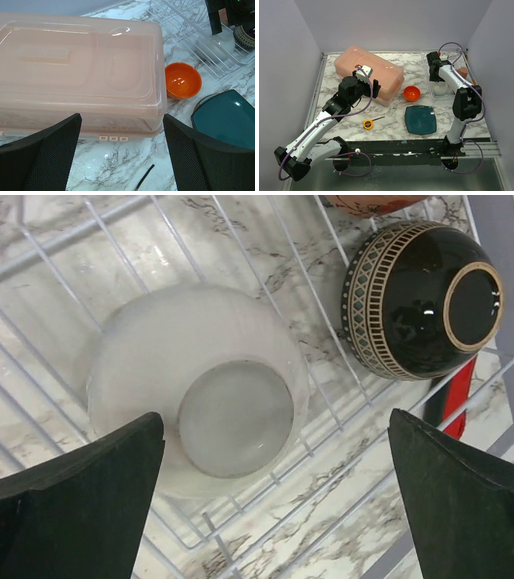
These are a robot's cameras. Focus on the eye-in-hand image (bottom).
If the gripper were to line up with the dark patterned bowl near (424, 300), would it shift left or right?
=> Right
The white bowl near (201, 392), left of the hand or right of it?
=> Left
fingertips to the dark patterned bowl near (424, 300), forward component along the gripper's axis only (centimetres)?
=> Roughly 8.9 centimeters
